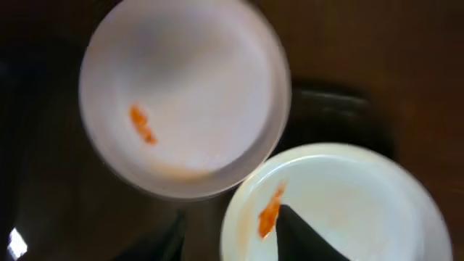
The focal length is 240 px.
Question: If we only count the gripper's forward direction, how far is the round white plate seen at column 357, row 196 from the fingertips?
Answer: 109 millimetres from the fingertips.

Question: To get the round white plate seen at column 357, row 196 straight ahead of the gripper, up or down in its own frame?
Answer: Shift down.

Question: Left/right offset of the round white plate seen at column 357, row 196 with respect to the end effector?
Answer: Approximately 123 millimetres to the right.

